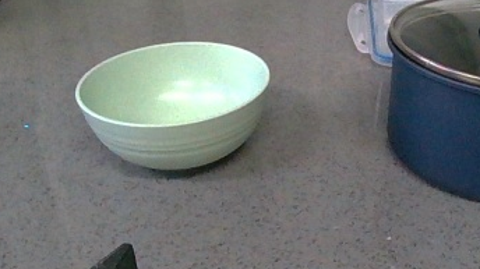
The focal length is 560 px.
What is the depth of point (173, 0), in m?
0.73
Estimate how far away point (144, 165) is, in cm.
37.2
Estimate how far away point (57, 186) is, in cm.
37.9
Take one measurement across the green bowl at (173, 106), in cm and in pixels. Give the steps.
True size ≈ 12.1 cm
Opposite edges: (80, 105), (261, 105)
Size in the image = 261 - 80 = 181 px
